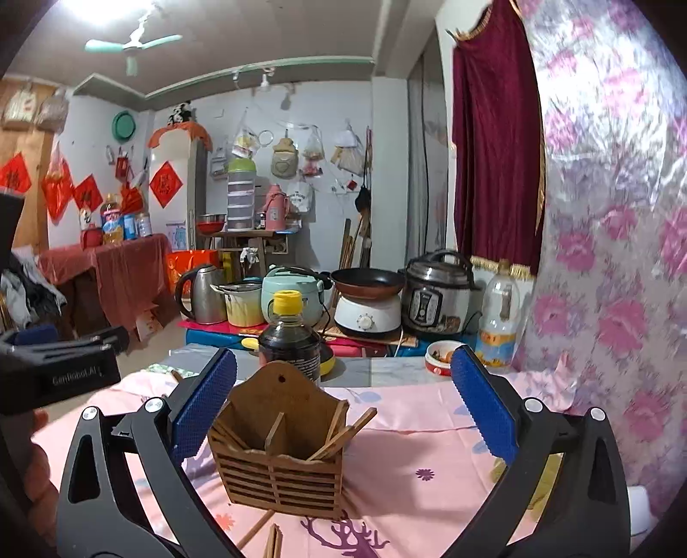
Looking at this photo, what's the depth of the point at (427,319) in m? Round it.
0.8 metres from the camera.
The point at (241,250) closer than 1 metre to the lens? Write 1 for yes and 0 for no.
0
ok so the point at (417,342) and the point at (318,48), which one is further away from the camera in this shot
That would be the point at (318,48).
which one closer to camera, the point at (370,362) or the point at (343,143)?
The nearer one is the point at (370,362).
The point at (255,106) is how far from the camera in m? Round it.
Around 2.1 metres.
How far from the point at (241,250) is the point at (370,362) in m? Round it.
About 1.6 metres apart.
